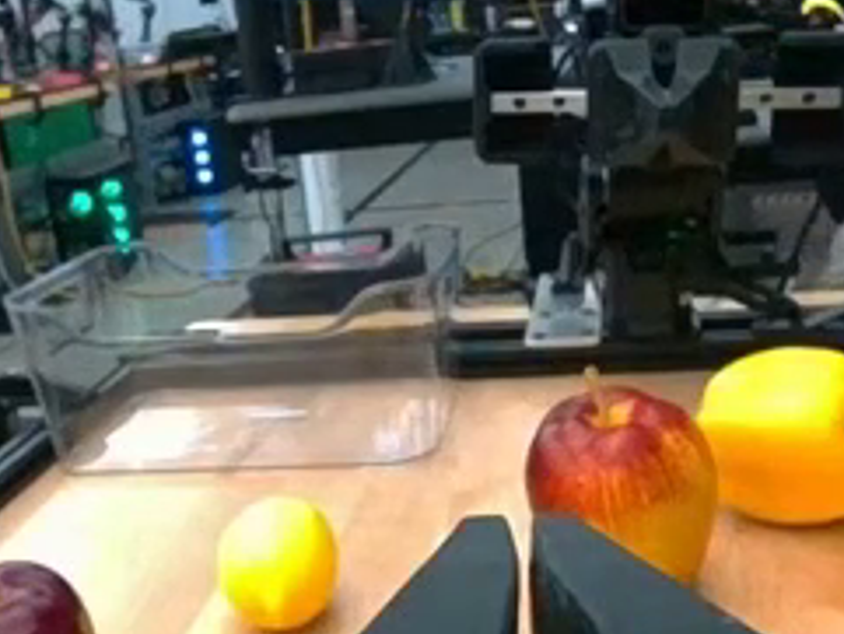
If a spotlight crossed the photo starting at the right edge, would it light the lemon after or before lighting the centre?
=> After.
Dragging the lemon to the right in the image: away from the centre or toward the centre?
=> Toward the centre.
